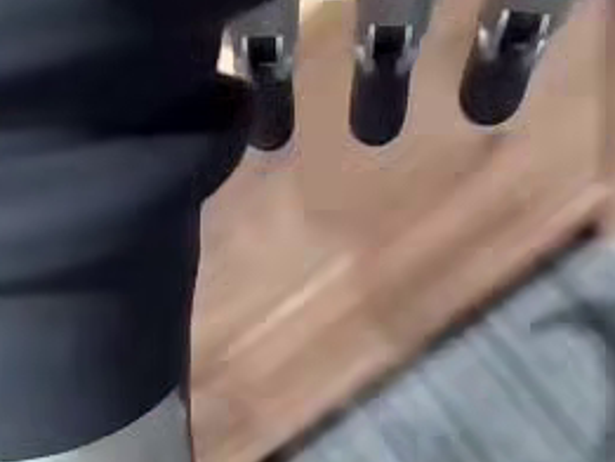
Quick one: depth of the point at (434, 423)?
=> Approximately 57.8 cm.
What depth would a depth sensor at the camera report for the wooden nightstand at (446, 227)?
=> Approximately 43.6 cm.
Tell me the distance from the camera to the point at (505, 64).
=> Approximately 14.7 cm.
